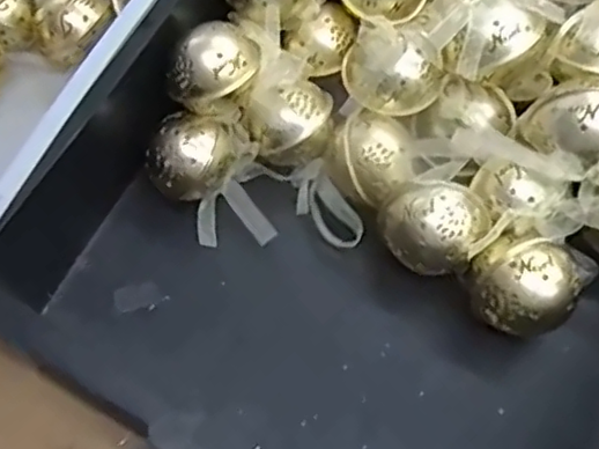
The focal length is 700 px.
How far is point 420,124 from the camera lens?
46.4 centimetres

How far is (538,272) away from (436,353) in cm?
7.7

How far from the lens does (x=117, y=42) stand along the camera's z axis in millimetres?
371

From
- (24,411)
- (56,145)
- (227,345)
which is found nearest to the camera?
(56,145)

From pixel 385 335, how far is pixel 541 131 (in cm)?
14.7

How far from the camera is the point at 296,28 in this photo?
1.505 feet

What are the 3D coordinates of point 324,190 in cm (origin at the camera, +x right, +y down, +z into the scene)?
(1.5, -2.2, 44.1)

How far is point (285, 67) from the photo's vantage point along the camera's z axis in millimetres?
435

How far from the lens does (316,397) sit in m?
0.41

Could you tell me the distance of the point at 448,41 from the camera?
425 mm

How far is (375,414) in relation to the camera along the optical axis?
1.353 feet

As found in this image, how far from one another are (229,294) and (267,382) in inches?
2.20

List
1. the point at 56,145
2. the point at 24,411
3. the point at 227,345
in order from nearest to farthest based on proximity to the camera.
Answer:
the point at 56,145 → the point at 24,411 → the point at 227,345

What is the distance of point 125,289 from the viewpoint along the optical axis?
0.42 meters

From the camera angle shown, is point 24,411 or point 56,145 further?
point 24,411

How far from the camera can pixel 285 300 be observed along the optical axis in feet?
1.42

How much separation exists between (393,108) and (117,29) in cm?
17.6

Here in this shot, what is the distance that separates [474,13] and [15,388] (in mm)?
340

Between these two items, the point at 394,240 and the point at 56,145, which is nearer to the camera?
the point at 56,145

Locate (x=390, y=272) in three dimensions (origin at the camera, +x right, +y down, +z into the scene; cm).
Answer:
(5.5, 2.9, 45.3)

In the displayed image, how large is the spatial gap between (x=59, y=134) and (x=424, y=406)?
252 millimetres

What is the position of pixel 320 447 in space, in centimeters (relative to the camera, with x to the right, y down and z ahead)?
(1.0, 12.0, 39.8)

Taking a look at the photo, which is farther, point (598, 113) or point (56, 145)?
point (598, 113)
